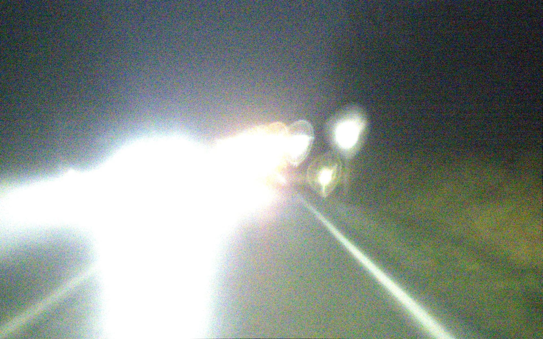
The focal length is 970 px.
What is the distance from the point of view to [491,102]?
105 ft

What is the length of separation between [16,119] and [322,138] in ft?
51.2

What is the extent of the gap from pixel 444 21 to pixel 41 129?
808 inches

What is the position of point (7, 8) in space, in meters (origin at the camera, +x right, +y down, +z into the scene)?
(-11.25, -6.71, 41.58)

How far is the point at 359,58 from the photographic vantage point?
118 feet

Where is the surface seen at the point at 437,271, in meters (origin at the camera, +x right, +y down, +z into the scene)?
(2.22, 1.39, 12.85)

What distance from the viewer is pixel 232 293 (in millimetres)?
10613

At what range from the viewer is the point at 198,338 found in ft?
26.2

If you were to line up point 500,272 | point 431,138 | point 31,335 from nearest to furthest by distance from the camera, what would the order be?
point 31,335 → point 500,272 → point 431,138

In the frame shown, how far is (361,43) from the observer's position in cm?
3585

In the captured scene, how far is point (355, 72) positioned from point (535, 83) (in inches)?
413

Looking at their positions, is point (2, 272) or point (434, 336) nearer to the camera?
point (434, 336)

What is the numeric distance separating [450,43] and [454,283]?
31192 mm

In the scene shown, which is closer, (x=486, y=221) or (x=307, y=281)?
(x=307, y=281)

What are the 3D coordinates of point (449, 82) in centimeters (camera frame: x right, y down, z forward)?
(765, -356, 4123)

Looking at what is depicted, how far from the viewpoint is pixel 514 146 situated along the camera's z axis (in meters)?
28.8

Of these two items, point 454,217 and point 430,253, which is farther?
point 454,217

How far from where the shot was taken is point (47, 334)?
26.5 feet

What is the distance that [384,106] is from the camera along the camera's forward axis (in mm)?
35903

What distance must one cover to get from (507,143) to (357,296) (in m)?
19.6

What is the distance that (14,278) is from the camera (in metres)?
11.7

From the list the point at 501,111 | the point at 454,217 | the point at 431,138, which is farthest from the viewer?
the point at 431,138

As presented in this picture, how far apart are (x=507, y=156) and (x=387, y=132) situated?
778 cm
